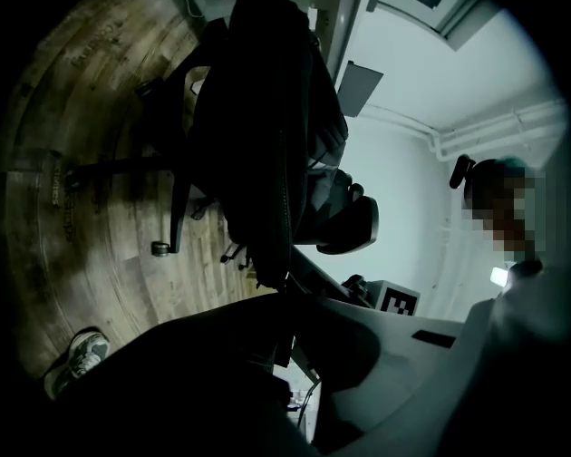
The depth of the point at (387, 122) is 144.5 centimetres.
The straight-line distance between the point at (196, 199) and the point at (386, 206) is 226.7 centimetres.
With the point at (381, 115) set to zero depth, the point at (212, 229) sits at -38.9 centimetres.
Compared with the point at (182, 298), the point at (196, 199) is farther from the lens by 13.9 centimetres.
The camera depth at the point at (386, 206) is 173.8 centimetres.
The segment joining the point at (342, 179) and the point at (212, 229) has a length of 98.7 centimetres.
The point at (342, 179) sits 89.6 centimetres from the camera.
